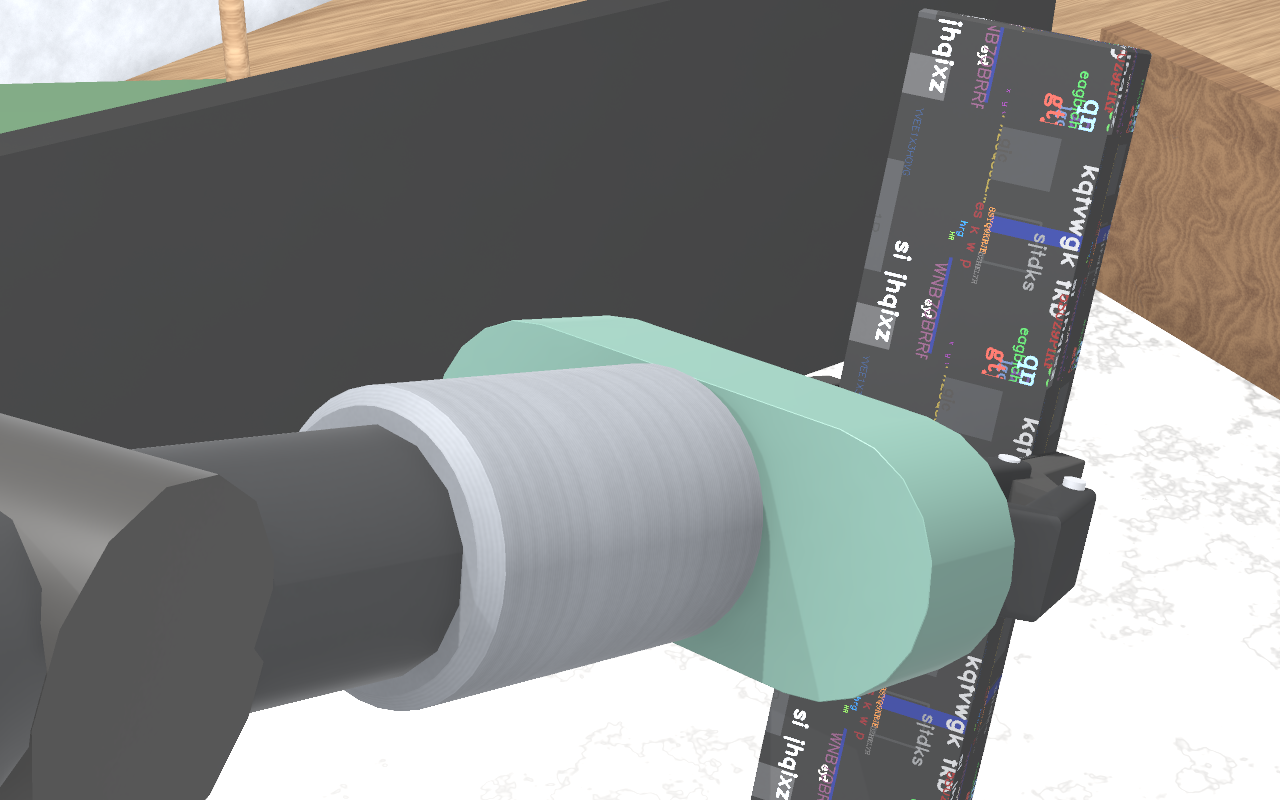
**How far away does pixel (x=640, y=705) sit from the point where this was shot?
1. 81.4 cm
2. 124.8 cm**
1

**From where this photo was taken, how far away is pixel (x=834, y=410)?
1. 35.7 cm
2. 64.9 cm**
1

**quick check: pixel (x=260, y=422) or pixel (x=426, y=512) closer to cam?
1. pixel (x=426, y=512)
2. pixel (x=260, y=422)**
1

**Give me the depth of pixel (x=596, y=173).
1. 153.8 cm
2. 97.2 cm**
2

